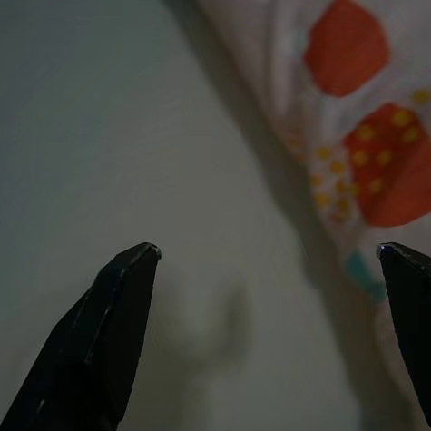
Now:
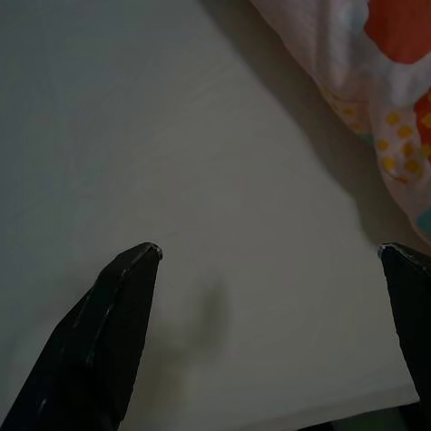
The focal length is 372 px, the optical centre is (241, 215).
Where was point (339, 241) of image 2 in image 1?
[282, 275]
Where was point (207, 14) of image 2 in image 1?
[185, 34]
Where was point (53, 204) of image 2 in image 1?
[11, 212]
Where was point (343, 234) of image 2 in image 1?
[287, 268]
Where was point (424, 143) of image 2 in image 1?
[354, 182]
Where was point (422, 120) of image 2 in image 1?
[353, 156]
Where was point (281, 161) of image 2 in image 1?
[235, 186]
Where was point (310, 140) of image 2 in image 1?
[267, 166]
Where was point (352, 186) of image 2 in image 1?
[303, 218]
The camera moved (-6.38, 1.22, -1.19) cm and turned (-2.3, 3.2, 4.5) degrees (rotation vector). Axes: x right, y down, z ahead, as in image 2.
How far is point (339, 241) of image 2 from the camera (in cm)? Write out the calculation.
In image 1: (282, 275)
Lens distortion: small
Corrected for the turn = (282, 275) rotated by (2.3, -3.2, -4.5) degrees = (265, 257)
Parallax in x = 265 - 339 = -74 px
Pixels from centre = 265 - 241 = 24 px
Depth = (focal length · move right - pixels from centre · move ahead) / parallax = (372 · (-6.38) - 24 · (-1.19)) / (-74) = (-2373.36 - (-28.56)) / (-74) = -2344.8 / (-74) = 31.7 cm
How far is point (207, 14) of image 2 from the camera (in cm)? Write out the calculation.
In image 1: (185, 34)
Lens distortion: small
Corrected for the turn = (185, 34) rotated by (2.3, -3.2, -4.5) degrees = (147, 19)
Parallax in x = 147 - 207 = -60 px
Pixels from centre = 147 - 241 = -94 px
Depth = (focal length · move right - pixels from centre · move ahead) / parallax = (372 · (-6.38) - (-94) · (-1.19)) / (-60) = (-2373.36 - 111.86) / (-60) = -2485.22 / (-60) = 41.4 cm
